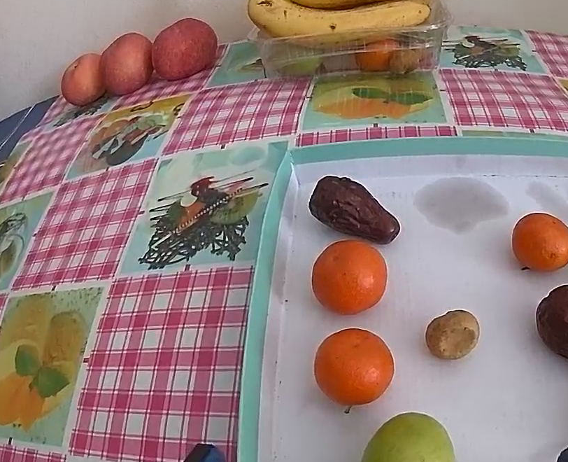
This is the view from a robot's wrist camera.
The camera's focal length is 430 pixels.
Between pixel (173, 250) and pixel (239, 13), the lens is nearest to pixel (173, 250).
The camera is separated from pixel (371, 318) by 21.9cm.
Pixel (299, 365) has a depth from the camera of 21.1cm.
